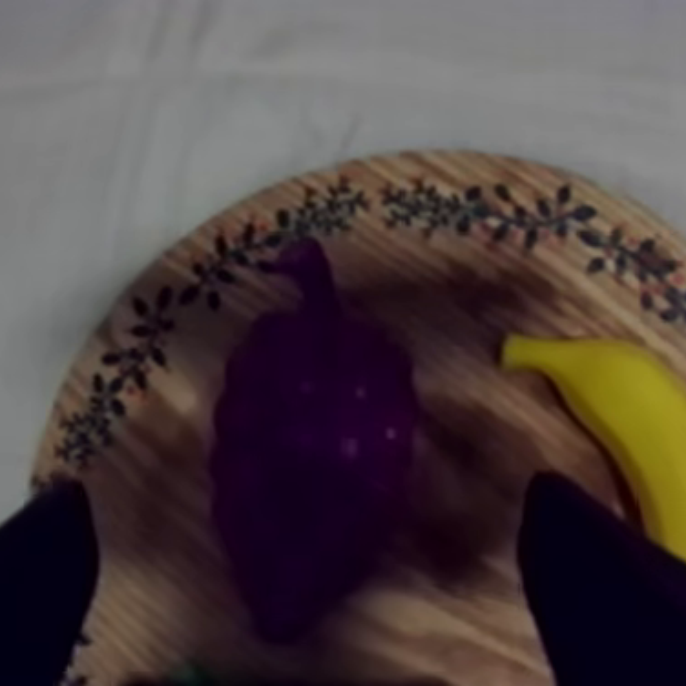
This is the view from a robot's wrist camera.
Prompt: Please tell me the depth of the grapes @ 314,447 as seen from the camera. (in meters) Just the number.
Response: 0.205

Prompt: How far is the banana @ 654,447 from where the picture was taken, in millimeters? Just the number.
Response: 212

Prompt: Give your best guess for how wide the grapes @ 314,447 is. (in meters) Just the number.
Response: 0.062

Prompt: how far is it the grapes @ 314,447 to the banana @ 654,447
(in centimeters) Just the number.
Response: 11.0

